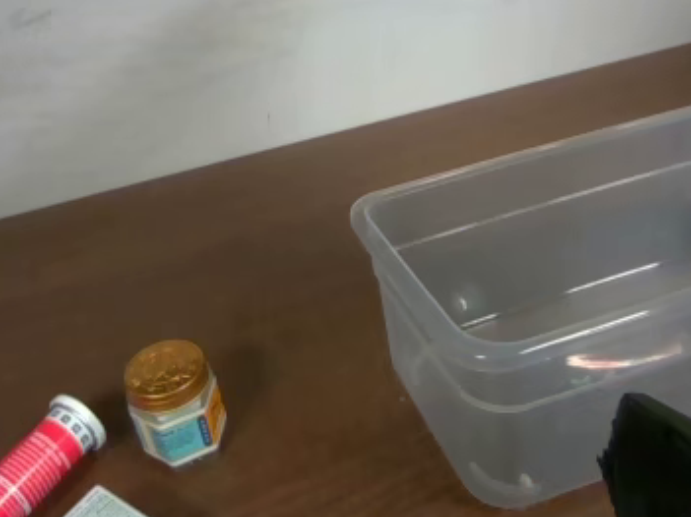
Query: how far to strafe and how far to raise or lower to aim at the red tube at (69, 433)
[A] left 11 centimeters and down 16 centimeters
[B] right 11 centimeters and up 16 centimeters
[C] left 11 centimeters and up 16 centimeters
[D] right 11 centimeters and down 16 centimeters
Result: [A]
Query: Is the red tube beyond where the jaws end up after a 27 centimeters advance along their pointing direction?
[A] Yes
[B] No
Result: [B]
Query: The jar on the left side of the tool?
[A] Yes
[B] No
Result: [A]
Query: How much approach distance remains between the fingertips and the jar?
[A] 7 centimeters
[B] 3 centimeters
[C] 16 centimeters
[D] 34 centimeters
Result: [C]
